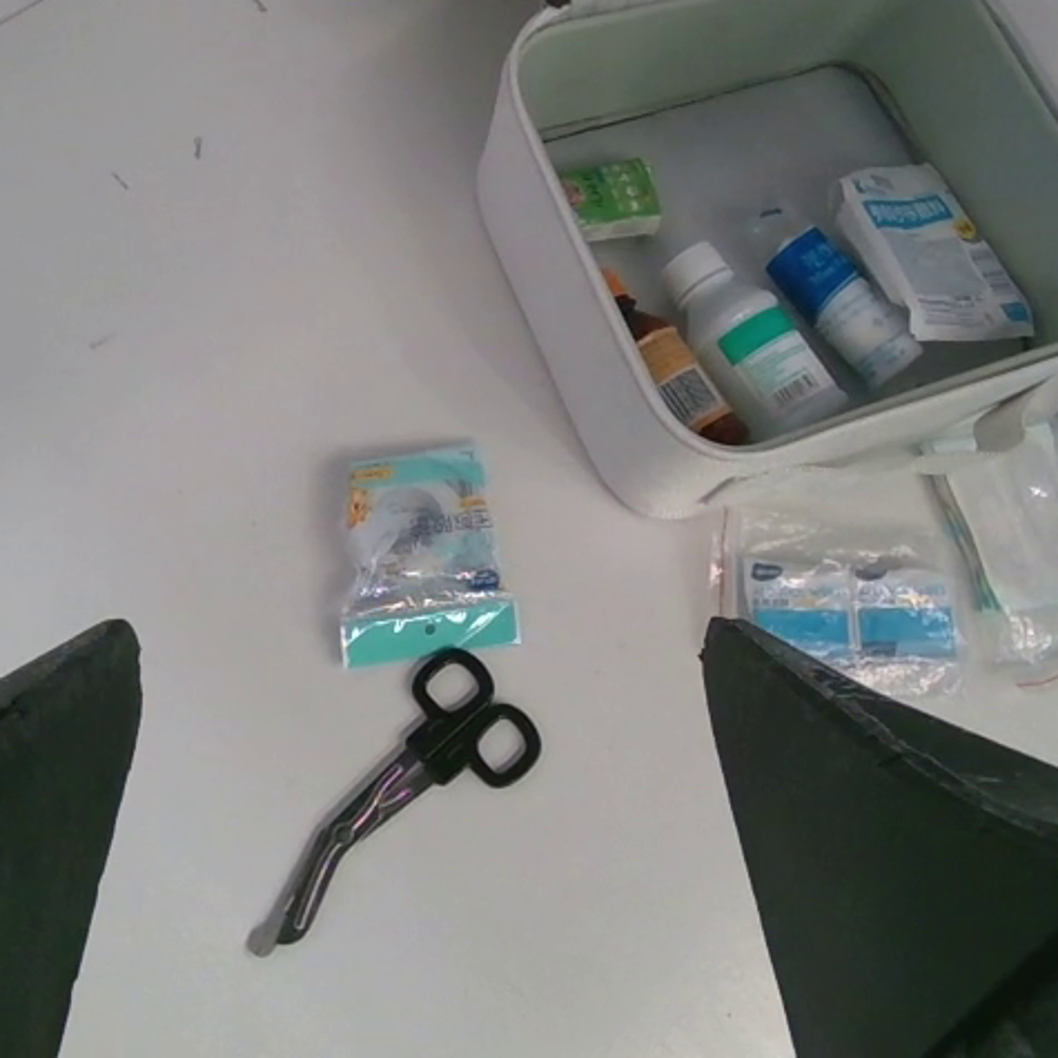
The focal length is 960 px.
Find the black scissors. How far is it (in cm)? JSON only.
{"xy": [437, 756], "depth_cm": 40.2}
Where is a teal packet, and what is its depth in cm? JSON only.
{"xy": [430, 602], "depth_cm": 41.5}
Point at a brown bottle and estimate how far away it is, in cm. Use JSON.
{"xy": [693, 399], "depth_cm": 41.2}
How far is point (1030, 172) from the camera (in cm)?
45.8
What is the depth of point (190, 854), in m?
0.385
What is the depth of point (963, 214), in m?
0.488
